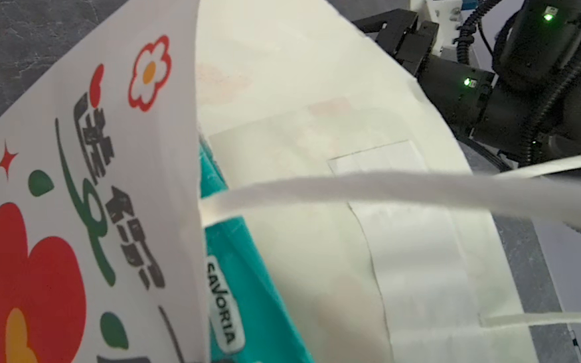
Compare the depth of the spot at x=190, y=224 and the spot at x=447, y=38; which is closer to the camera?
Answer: the spot at x=190, y=224
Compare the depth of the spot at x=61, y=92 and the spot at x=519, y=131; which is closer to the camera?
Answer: the spot at x=61, y=92
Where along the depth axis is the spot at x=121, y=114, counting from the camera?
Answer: approximately 11 centimetres
